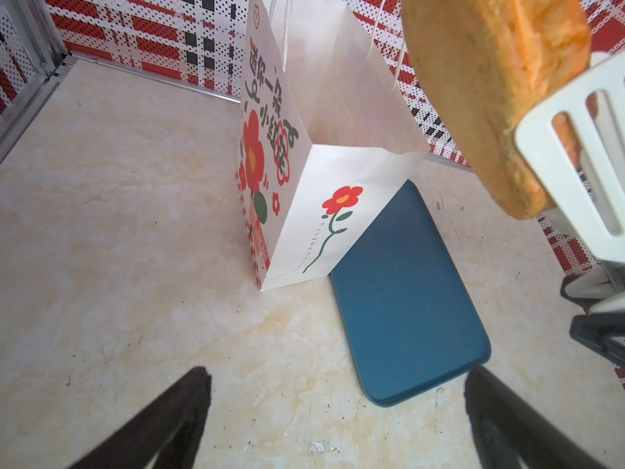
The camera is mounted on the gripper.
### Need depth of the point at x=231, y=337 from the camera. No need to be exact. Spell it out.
thirty-five centimetres

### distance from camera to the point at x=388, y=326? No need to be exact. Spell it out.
forty-one centimetres

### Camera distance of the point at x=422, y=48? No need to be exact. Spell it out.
thirteen centimetres

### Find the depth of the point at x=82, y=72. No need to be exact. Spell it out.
forty-eight centimetres

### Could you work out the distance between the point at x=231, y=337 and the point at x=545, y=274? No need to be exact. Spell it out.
seventy-three centimetres

